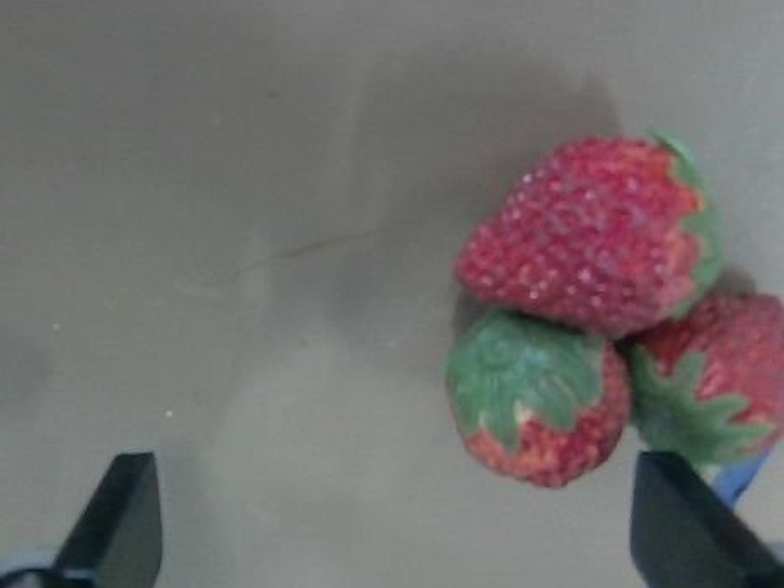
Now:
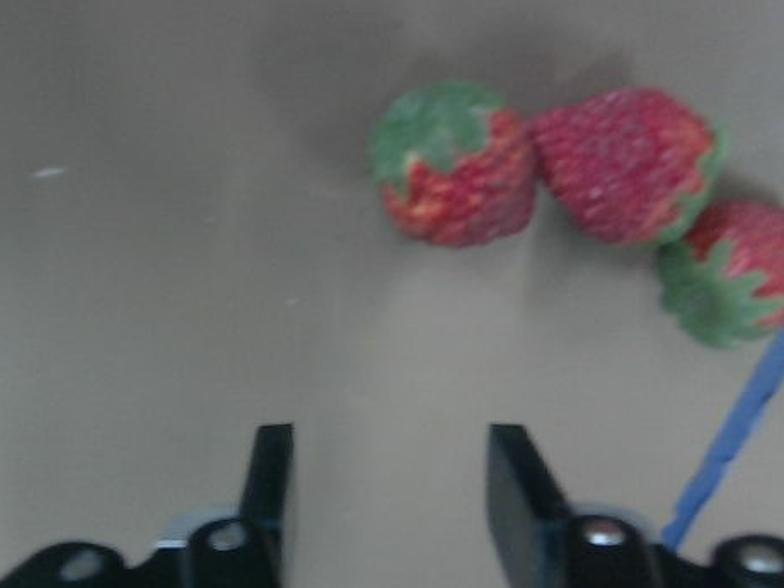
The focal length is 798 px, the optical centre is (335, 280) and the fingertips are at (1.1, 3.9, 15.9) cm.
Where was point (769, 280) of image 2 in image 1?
[749, 404]
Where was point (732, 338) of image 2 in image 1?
[706, 465]
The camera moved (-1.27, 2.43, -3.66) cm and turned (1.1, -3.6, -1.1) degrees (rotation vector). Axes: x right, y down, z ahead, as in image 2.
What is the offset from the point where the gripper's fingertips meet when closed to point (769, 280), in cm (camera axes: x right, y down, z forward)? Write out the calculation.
In image 1: (749, 404)
Lens distortion: small
Without the rotation = (749, 404) rotated by (-1.1, 3.6, 1.1) degrees = (814, 433)
Disparity in y = 433 - 280 = 153 px
Pixels from centre = 433 - 280 = 153 px
Depth = (focal length * move down - pixels from centre * move ahead) / disparity = (798 * 2.43 - 153 * (-3.66)) / 153 = (1939.14 - (-559.98)) / 153 = 2499.12 / 153 = 16.3 cm
Right of the camera = (x - centre x) * depth / focal length = (769 - 335) * 16.3 / 798 = 8.9 cm
Down from the camera = (y - centre y) * depth / focal length = (280 - 280) * 16.3 / 798 = 0.0 cm
Offset = (right, down, depth) - fingertips = (8.9, 0.0, 16.3) - (1.1, 3.9, 15.9) = (7.8, -3.9, 0.4) cm
Between the fingers? no
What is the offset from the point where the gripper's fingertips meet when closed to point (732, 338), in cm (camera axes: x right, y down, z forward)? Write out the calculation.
In image 1: (706, 465)
Lens distortion: small
Without the rotation = (706, 465) rotated by (-1.1, 3.6, 1.1) degrees = (767, 495)
Disparity in y = 495 - 338 = 157 px
Pixels from centre = 495 - 280 = 215 px
Depth = (focal length * move down - pixels from centre * move ahead) / disparity = (798 * 2.43 - 215 * (-3.66)) / 157 = (1939.14 - (-786.9)) / 157 = 2726.04 / 157 = 17.4 cm
Right of the camera = (x - centre x) * depth / focal length = (732 - 335) * 17.4 / 798 = 8.7 cm
Down from the camera = (y - centre y) * depth / focal length = (338 - 280) * 17.4 / 798 = 1.3 cm
Offset = (right, down, depth) - fingertips = (8.7, 1.3, 17.4) - (1.1, 3.9, 15.9) = (7.6, -2.6, 1.5) cm
Between the fingers? no
